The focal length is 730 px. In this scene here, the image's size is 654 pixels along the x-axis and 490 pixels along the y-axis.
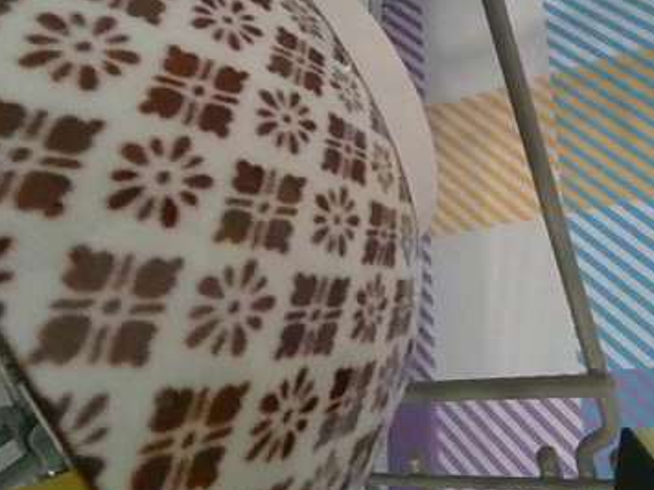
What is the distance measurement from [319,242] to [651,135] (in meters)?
0.357

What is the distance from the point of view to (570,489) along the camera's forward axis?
0.183m

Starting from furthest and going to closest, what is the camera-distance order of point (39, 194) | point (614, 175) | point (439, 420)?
point (439, 420), point (614, 175), point (39, 194)

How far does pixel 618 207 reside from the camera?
1.236ft

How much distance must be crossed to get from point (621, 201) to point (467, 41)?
15.3cm

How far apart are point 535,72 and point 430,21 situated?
9.3 cm

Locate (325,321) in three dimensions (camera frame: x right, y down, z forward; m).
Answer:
(0.000, 0.007, 0.065)

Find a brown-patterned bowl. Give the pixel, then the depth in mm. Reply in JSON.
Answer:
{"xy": [157, 212], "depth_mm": 53}

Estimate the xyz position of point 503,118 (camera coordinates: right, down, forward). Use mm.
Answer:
(108, -77, 431)

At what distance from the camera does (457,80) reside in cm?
45.7

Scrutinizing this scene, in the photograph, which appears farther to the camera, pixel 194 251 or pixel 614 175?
pixel 614 175

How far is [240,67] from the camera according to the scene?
63 mm

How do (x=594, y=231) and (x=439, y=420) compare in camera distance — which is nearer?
(x=594, y=231)

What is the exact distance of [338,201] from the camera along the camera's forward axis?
6.9 cm

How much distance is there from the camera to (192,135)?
5.7cm

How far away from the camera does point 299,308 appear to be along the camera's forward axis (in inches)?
2.46

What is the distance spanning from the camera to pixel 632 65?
0.383m
